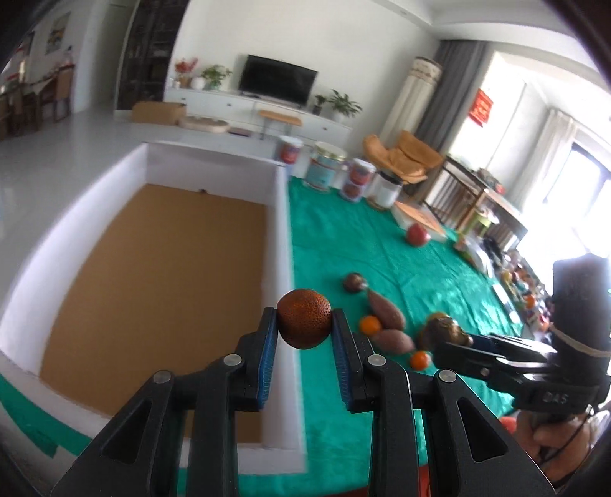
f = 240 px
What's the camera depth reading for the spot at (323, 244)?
47.6 cm.

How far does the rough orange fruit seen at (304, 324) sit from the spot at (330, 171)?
54.9 cm.

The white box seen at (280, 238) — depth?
28.7 cm.

